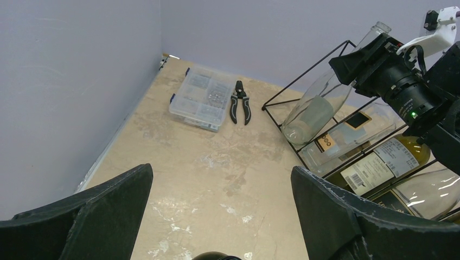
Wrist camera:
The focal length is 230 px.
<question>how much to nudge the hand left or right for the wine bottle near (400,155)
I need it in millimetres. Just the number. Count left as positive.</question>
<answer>-324</answer>
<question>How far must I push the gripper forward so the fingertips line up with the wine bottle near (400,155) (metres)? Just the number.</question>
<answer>0.178</answer>
